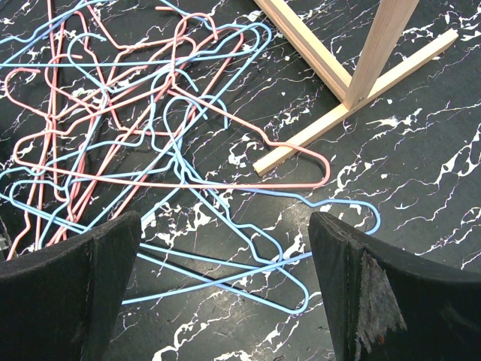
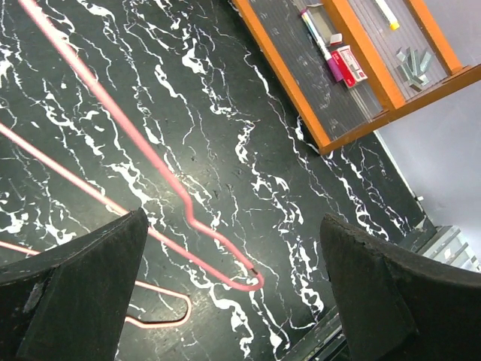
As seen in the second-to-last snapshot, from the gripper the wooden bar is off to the right.
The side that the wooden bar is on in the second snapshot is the right.
